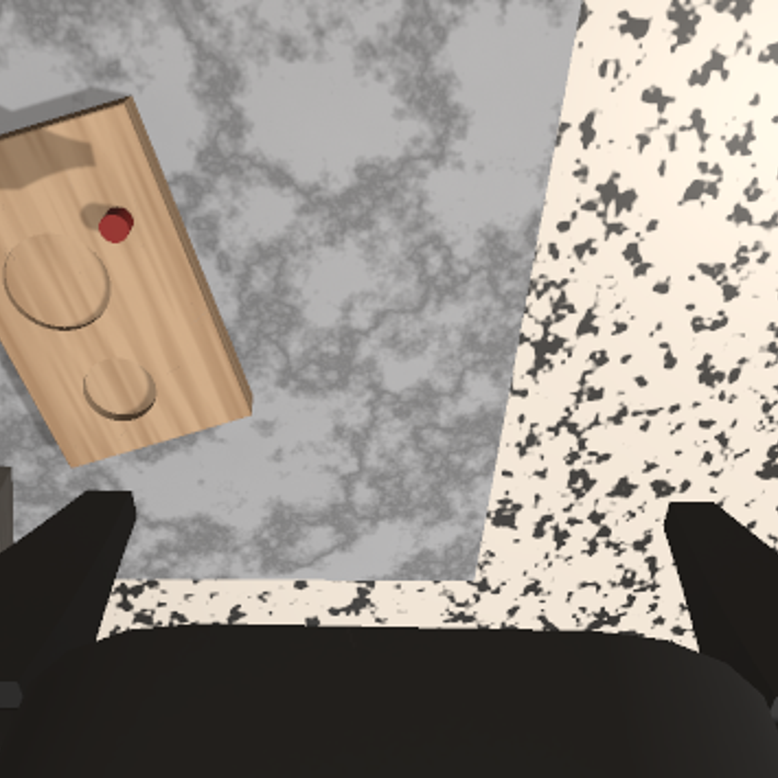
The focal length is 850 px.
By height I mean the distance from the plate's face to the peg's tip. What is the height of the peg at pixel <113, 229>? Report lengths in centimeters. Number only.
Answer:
1.0
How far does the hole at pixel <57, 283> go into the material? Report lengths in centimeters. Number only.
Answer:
0.3
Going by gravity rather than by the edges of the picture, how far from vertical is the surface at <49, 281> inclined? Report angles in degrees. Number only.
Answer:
90
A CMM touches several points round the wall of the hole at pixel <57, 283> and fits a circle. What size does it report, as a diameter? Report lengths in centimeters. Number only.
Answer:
3.3
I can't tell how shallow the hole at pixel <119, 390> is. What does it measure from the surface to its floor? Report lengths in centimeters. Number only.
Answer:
0.5
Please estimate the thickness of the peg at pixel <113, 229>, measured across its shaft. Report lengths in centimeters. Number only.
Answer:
0.9
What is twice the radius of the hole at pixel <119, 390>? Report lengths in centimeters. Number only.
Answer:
2.5
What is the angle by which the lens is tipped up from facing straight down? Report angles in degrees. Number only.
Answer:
28
